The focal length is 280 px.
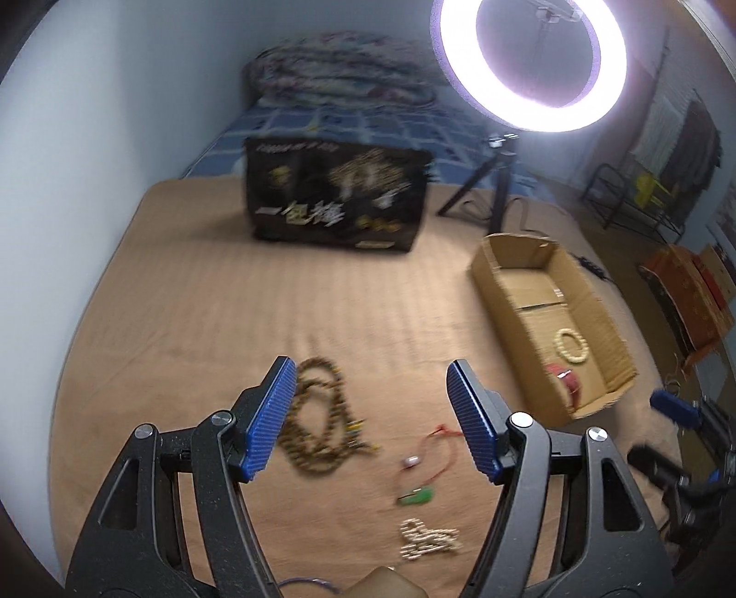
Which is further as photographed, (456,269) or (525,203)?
(525,203)

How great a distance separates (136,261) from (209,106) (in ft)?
1.783

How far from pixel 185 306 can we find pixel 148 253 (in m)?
0.139

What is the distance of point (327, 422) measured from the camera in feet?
0.782

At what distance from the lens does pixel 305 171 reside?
316mm

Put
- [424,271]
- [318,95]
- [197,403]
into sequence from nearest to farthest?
[197,403] → [424,271] → [318,95]

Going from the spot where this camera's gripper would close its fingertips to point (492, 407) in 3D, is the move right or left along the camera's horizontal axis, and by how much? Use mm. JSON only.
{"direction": "right", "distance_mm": 40}

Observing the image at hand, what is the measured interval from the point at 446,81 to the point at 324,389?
43.76 inches

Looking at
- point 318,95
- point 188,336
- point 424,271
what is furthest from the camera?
point 318,95

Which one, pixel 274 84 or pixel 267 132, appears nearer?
pixel 267 132

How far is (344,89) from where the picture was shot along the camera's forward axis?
839 millimetres

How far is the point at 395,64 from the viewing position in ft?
2.514

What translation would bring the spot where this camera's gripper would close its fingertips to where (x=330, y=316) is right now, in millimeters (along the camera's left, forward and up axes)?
(43, 183, 7)

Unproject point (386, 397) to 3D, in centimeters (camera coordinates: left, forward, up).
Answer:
(-1.7, 26.2, -10.3)

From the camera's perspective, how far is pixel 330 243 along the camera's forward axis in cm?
37.8

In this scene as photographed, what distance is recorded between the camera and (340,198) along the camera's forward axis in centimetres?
34.2

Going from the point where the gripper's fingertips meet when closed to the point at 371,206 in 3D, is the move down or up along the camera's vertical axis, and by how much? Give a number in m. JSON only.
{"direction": "up", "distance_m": 0.141}

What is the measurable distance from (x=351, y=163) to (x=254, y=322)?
0.700 ft

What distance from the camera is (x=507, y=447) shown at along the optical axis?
0.214 feet

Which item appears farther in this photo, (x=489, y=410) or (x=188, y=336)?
(x=188, y=336)

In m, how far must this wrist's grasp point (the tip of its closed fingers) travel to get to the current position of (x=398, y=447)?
0.150

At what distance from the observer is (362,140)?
0.691 m

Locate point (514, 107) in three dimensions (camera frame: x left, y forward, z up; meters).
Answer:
(-0.186, 0.272, 0.234)

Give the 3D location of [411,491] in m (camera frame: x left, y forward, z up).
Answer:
(-0.037, 0.204, -0.178)

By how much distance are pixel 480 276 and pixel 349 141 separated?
0.236 meters

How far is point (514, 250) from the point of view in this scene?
38.1 centimetres

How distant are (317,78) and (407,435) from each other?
106.9 centimetres
